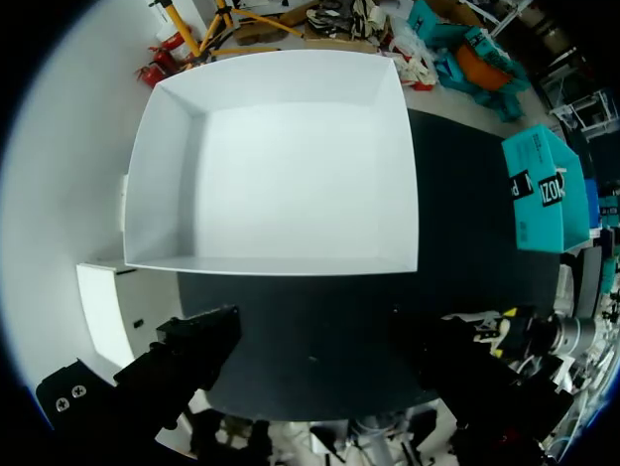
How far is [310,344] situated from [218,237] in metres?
0.251

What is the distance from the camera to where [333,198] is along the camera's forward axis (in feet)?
1.131

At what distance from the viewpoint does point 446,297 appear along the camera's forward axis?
1.115 ft

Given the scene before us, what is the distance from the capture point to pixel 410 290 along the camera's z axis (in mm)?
341

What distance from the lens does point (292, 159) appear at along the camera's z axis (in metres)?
0.345

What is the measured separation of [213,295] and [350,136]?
0.379 meters

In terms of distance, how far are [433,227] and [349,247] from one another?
16.6cm

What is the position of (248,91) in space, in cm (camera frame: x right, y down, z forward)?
(-11.0, -24.9, 29.9)

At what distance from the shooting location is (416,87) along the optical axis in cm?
104.6

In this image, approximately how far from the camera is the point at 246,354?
0.343 m

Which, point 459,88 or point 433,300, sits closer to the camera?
point 433,300

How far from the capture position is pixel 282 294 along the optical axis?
343 millimetres

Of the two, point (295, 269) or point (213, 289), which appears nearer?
point (295, 269)

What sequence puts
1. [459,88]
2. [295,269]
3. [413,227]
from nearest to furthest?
[413,227] < [295,269] < [459,88]

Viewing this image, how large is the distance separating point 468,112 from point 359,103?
148.9 centimetres

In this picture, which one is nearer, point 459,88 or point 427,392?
point 427,392

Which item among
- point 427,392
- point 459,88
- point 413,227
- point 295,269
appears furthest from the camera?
point 459,88

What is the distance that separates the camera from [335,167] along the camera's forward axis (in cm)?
34.5

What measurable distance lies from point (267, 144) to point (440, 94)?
152.4cm

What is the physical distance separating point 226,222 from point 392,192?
0.895ft

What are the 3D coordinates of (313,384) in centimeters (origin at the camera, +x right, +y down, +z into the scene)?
(0.6, 30.1, 34.1)

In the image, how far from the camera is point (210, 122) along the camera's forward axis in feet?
1.138

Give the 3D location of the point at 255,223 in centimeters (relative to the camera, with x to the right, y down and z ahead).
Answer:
(-9.2, -1.7, 34.7)
